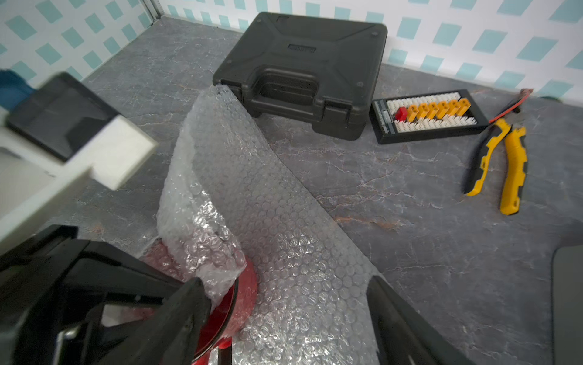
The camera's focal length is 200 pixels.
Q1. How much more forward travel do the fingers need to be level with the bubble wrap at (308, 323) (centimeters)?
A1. Approx. 6.4 centimeters.

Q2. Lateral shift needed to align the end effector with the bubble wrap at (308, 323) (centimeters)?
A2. Maybe 2.2 centimeters to the right.

